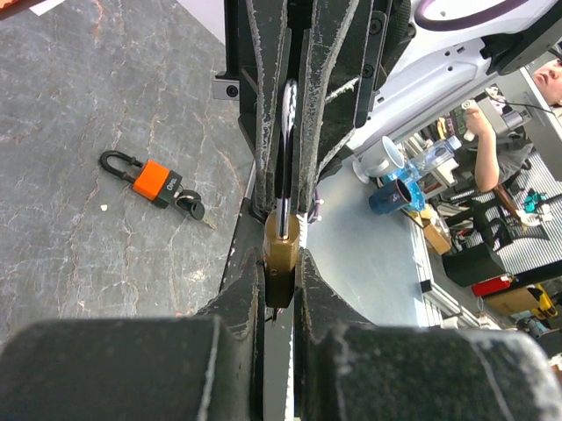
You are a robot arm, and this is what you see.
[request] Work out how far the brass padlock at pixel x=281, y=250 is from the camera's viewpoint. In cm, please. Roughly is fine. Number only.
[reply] 11
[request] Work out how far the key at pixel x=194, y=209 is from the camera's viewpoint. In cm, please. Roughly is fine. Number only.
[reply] 40
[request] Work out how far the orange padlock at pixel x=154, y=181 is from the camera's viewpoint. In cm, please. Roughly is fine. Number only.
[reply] 37
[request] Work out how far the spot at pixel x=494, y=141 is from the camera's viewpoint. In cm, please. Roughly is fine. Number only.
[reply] 137
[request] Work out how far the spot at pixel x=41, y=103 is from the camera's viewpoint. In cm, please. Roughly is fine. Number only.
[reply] 35
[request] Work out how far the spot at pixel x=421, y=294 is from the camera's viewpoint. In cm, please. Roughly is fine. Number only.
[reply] 78
